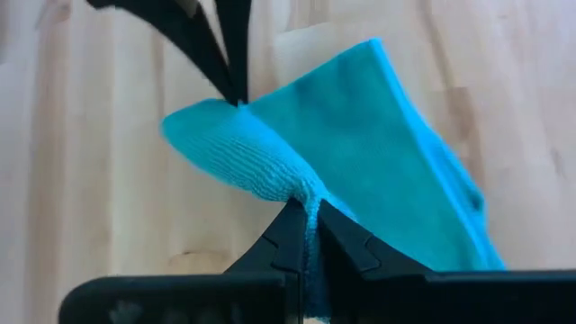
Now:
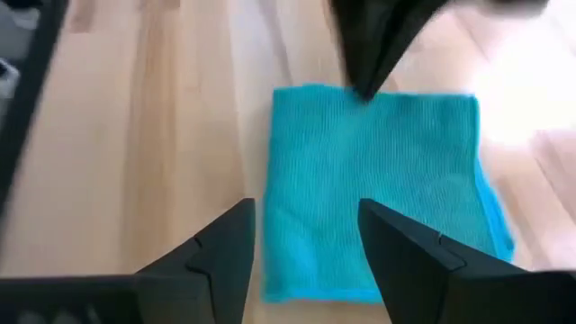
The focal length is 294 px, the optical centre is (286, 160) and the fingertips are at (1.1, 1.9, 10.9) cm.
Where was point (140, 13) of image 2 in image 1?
[38, 32]
